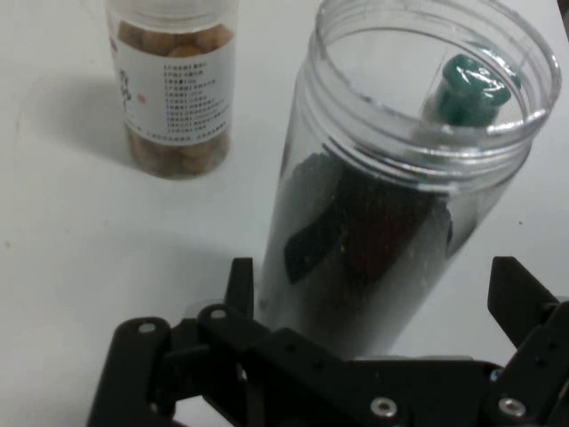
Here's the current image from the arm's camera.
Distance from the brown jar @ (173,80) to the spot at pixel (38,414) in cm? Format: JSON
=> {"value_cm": 16.5}
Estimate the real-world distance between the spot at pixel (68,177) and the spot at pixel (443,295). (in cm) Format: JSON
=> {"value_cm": 22.5}
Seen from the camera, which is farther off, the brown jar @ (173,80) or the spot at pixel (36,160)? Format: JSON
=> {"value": "spot at pixel (36,160)"}
